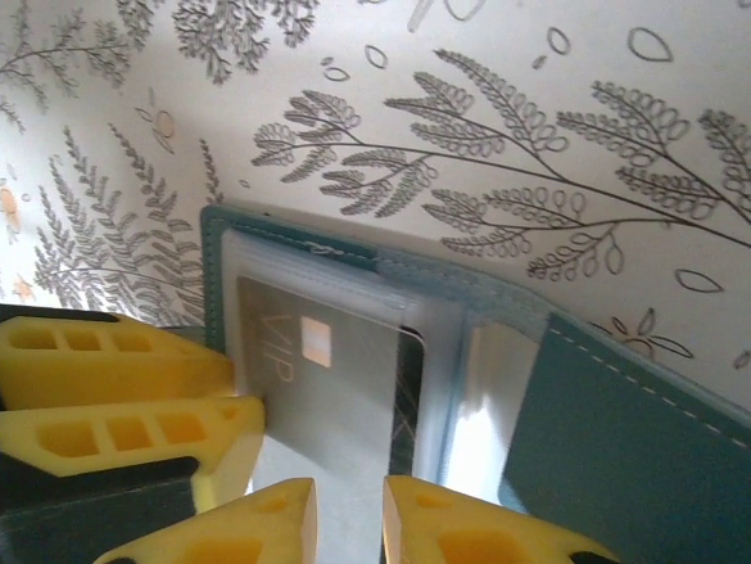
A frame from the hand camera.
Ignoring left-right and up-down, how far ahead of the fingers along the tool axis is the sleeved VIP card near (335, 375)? 1.3 in.
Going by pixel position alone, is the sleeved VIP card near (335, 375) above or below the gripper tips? Above.
